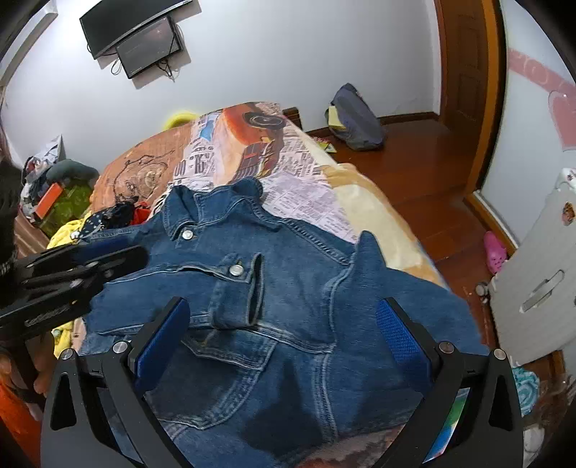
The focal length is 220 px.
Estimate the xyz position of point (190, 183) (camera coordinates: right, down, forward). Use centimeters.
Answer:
(-21.6, -13.2, 48.6)

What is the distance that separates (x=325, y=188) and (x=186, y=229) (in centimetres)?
25.2

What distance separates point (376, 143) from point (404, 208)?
567mm

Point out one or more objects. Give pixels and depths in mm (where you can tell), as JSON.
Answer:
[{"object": "backpack", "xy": [354, 118], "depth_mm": 1240}, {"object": "bed", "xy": [363, 215], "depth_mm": 321}, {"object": "denim jacket", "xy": [288, 306], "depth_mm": 231}, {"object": "screen", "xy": [149, 45]}]

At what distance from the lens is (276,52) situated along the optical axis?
3.398 feet

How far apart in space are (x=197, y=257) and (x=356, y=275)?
8.60 inches

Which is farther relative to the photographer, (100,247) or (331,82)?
(331,82)

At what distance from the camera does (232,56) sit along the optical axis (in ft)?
3.314

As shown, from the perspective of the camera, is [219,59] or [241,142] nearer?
[241,142]

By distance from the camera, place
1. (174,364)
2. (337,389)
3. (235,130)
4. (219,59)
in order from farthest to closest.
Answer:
(219,59) > (235,130) > (174,364) > (337,389)

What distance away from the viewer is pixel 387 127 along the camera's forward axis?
58.42 inches

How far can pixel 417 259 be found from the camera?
27.7 cm

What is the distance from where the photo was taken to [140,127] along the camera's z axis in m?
1.198

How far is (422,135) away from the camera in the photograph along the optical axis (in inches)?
52.56

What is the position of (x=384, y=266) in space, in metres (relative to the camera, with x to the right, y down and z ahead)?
(0.100, 0.027, 0.198)

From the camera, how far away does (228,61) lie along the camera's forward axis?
1.031m

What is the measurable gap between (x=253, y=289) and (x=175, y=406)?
0.162m

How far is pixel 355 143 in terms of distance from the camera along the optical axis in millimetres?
1305
